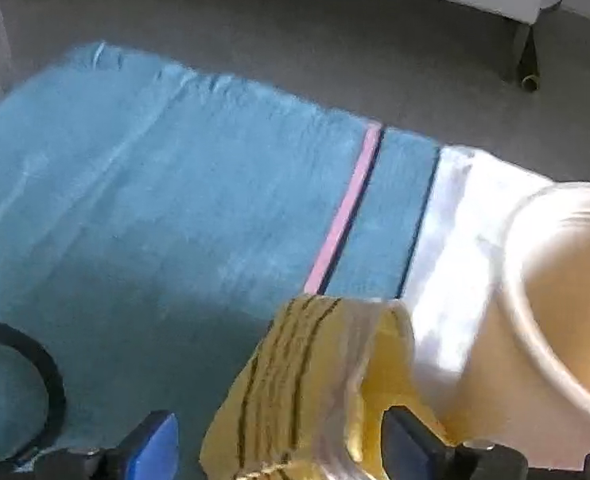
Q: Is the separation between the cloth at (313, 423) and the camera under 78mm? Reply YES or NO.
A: NO
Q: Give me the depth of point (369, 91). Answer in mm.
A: approximately 1043mm
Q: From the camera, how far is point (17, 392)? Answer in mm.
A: approximately 205mm
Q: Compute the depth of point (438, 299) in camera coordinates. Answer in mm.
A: approximately 251mm
